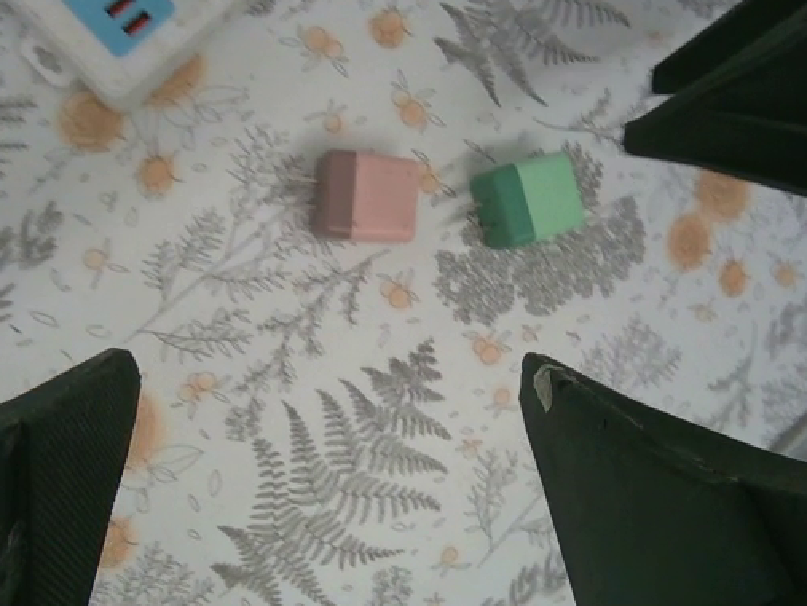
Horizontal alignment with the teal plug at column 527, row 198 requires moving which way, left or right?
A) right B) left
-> A) right
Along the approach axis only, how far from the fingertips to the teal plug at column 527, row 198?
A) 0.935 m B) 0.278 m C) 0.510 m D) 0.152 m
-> D) 0.152 m
